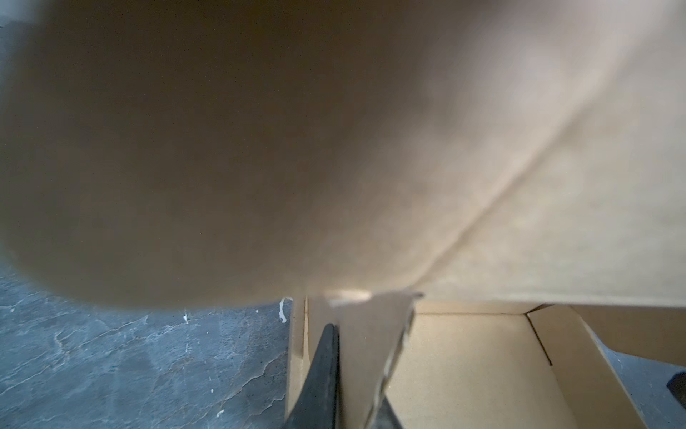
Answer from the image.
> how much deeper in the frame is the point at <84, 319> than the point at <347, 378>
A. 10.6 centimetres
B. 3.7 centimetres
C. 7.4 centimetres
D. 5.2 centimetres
A
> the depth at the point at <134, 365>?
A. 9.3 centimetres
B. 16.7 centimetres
B
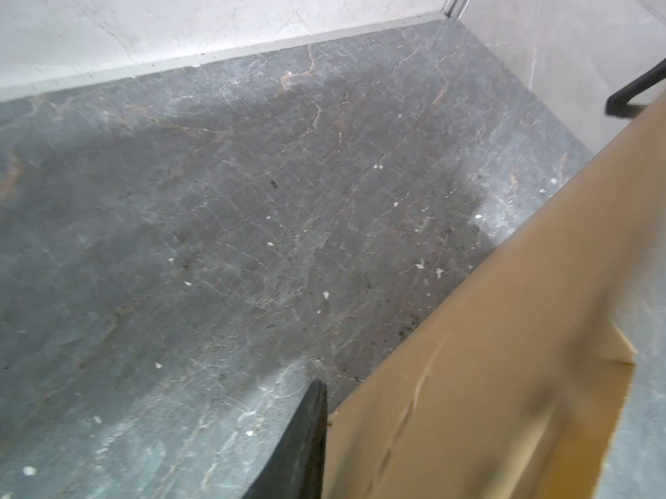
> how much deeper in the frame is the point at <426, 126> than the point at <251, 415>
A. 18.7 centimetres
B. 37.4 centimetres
A
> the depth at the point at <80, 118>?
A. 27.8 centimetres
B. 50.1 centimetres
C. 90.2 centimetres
A
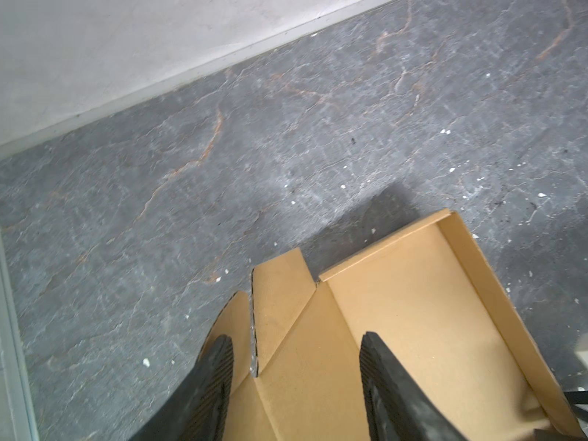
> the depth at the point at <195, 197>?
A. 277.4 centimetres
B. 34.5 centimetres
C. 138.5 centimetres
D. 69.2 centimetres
B
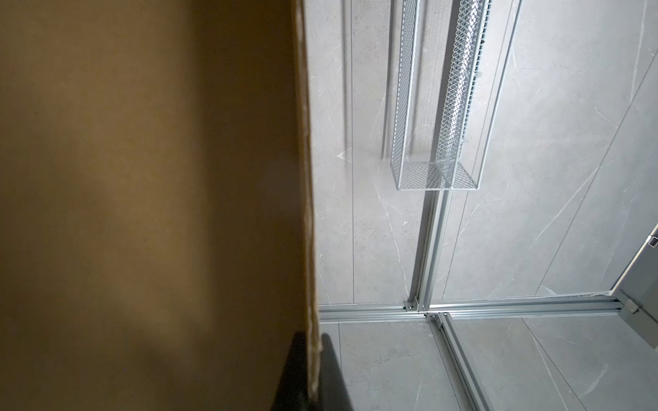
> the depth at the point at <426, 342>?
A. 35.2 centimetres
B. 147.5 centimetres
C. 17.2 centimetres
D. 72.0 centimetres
D
